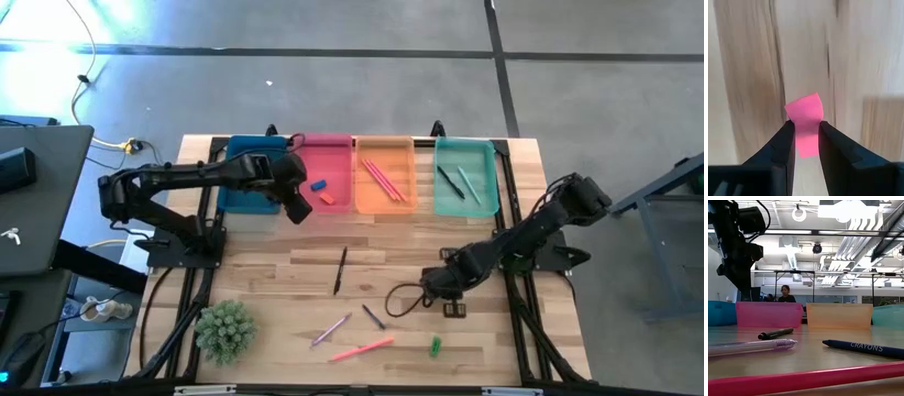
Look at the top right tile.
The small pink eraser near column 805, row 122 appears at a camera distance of 4 inches.
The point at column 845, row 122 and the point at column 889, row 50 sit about 2 inches from each other.
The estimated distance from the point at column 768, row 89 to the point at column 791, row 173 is 3 inches.
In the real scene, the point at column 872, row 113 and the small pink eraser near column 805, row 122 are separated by 2 inches, point to point.
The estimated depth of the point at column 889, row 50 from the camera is 5 inches.
